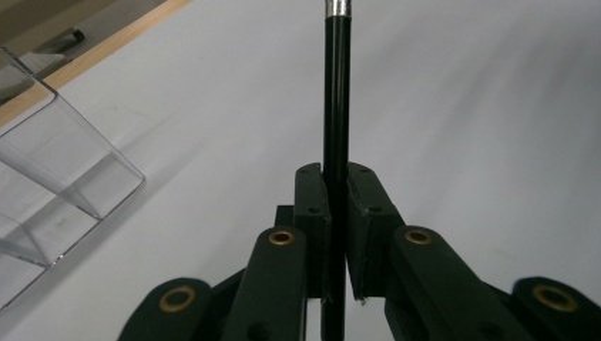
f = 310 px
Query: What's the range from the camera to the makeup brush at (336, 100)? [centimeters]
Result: 8.0
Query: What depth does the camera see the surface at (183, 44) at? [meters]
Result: 0.347
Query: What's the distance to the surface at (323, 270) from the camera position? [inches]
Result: 2.8
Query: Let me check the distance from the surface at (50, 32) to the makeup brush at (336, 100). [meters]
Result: 1.492
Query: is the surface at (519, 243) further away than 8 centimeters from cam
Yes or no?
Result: Yes.
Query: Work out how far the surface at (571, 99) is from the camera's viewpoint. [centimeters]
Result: 20.8
